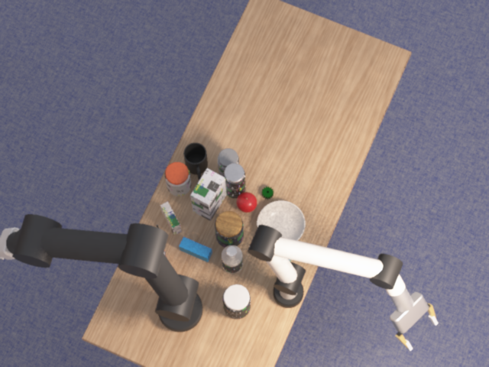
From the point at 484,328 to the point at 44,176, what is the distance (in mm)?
1746

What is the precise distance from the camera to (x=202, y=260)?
3.575 m

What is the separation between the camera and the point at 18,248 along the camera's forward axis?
9.910ft

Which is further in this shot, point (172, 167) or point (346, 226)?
point (346, 226)

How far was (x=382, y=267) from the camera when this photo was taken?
3181mm

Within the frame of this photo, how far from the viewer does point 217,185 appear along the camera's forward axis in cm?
348.6

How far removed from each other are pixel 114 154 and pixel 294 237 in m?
1.179

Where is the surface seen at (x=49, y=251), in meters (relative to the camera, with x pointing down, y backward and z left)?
(0.176, -3.022, 0.502)

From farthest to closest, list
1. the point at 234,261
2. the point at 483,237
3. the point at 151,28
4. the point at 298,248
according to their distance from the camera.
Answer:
the point at 151,28 → the point at 483,237 → the point at 234,261 → the point at 298,248

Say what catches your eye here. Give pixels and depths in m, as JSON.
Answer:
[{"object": "bottle", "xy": [231, 259], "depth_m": 3.453}, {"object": "mug", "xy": [195, 158], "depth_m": 3.682}]

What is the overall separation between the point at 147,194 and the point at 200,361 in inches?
44.65

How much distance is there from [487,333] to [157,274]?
176.6cm

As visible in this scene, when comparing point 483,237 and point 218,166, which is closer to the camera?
point 218,166

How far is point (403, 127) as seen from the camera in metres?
4.554

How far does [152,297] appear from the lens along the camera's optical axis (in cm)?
354.1

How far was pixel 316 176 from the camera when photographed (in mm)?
3663

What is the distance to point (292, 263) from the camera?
334.9cm

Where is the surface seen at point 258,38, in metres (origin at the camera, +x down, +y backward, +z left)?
(-0.470, -3.822, -0.046)
